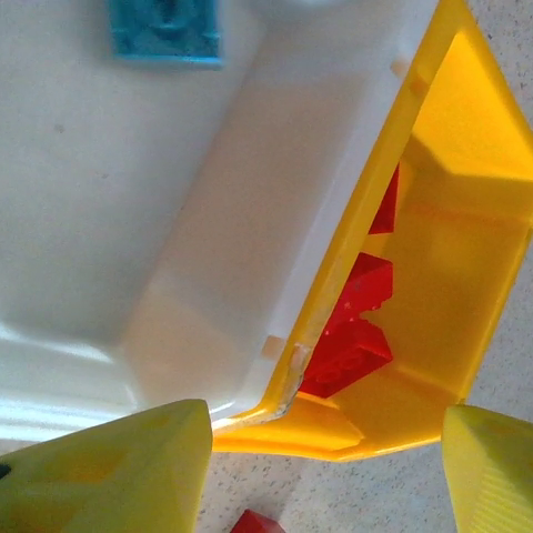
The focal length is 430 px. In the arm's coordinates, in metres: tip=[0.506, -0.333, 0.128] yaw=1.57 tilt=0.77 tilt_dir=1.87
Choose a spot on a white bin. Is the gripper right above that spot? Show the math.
White bin: pixel (132, 222)
Where the gripper would land: (235, 363)
Gap right in the image ≈ -0.001 m
Gap up in the image ≈ 0.031 m
Image right, in the arm's axes = (cos(yaw), sin(yaw)) = (cos(1.57), sin(1.57)) = (0.001, 1.000)
Image up, in the arm's axes = (-sin(yaw), cos(yaw)) = (-1.000, 0.001)
Move = gap right × image right + gap up × image up = -0.001 × (0.001, 1.000) + 0.031 × (-1.000, 0.001) = (-0.031, -0.001) m
Target = tip + move = (0.506, -0.333) + (-0.031, -0.001) = (0.475, -0.334) m
Distance to move = √((-0.031)² + (-0.001)²) = 0.031 m
Lined up (within 0.02 m)? 0.031 ≥ 0.02, so no
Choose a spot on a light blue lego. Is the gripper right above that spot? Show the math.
Light blue lego: pixel (164, 27)
Where the gripper would land: (235, 363)
Gap right in the image ≈ 0.010 m (measured in the arm's xy plane; from this camera angle, the point appears left of the landing spot)
Gap up in the image ≈ 0.095 m
Image right, in the arm's axes = (cos(yaw), sin(yaw)) = (cos(1.57), sin(1.57)) = (0.001, 1.000)
Image up, in the arm's axes = (-sin(yaw), cos(yaw)) = (-1.000, 0.001)
Move = gap right × image right + gap up × image up = 0.010 × (0.001, 1.000) + 0.095 × (-1.000, 0.001) = (-0.095, 0.010) m
Target = tip + move = (0.506, -0.333) + (-0.095, 0.010) = (0.411, -0.323) m
Distance to move = √((-0.095)² + 0.010²) = 0.096 m
Lined up (within 0.02 m)? 0.096 ≥ 0.02, so no
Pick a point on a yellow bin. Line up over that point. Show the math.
Yellow bin: pixel (488, 133)
Where the gripper would land: (235, 363)
Gap right in the image ≈ 0.138 m
Gap up in the image ≈ 0.064 m
Image right, in the arm's axes = (cos(yaw), sin(yaw)) = (cos(1.57), sin(1.57)) = (0.001, 1.000)
Image up, in the arm's axes = (-sin(yaw), cos(yaw)) = (-1.000, 0.001)
Move = gap right × image right + gap up × image up = 0.138 × (0.001, 1.000) + 0.064 × (-1.000, 0.001) = (-0.064, 0.138) m
Target = tip + move = (0.506, -0.333) + (-0.064, 0.138) = (0.442, -0.195) m
Distance to move = √((-0.064)² + 0.138²) = 0.152 m
Already lined up (within 0.02 m)? 0.152 ≥ 0.02, so no
